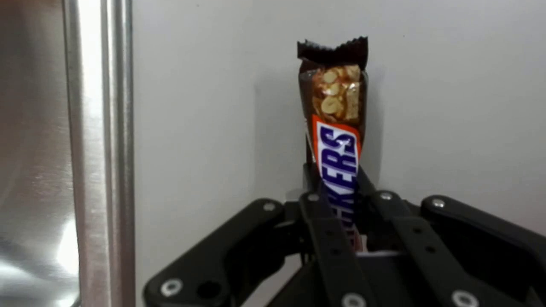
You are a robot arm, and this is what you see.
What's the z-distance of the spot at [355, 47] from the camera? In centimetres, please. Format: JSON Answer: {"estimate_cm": 14.1}
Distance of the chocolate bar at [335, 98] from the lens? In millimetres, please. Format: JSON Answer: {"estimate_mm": 142}
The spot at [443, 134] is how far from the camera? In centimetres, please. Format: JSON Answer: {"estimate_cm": 18.1}
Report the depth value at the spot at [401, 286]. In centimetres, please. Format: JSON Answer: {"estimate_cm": 8.4}
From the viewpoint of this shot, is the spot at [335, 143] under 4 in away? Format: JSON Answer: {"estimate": false}
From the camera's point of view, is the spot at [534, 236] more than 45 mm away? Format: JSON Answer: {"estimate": true}
